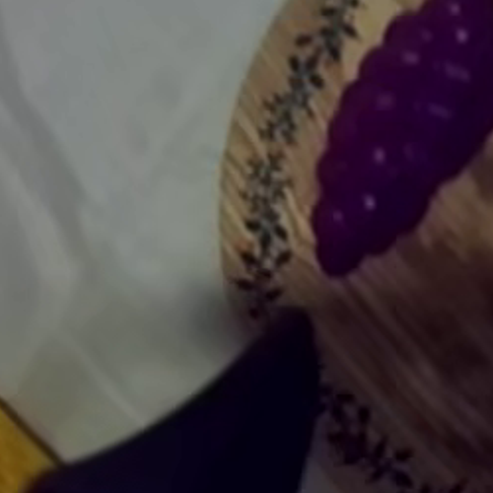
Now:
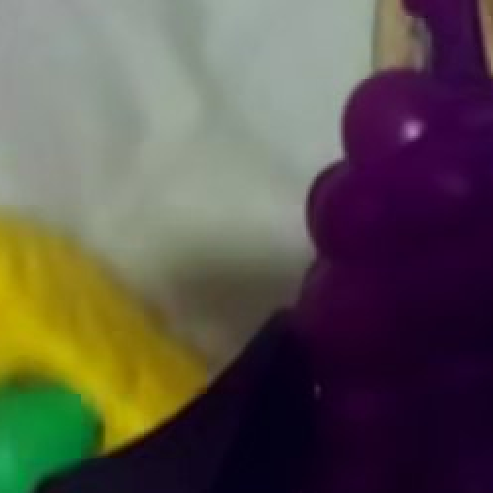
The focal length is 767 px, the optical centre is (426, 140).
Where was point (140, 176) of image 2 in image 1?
[34, 333]
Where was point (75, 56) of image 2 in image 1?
out of view
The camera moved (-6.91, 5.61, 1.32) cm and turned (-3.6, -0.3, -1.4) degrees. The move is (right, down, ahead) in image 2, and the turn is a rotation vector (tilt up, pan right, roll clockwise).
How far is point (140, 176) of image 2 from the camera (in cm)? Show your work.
Same point in image 1: (34, 333)
Lens distortion: too large to triangulate
Depth ≈ 34.3 cm
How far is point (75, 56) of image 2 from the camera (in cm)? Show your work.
Same point in image 1: out of view, so can't triangulate
Depth ≈ 35.5 cm
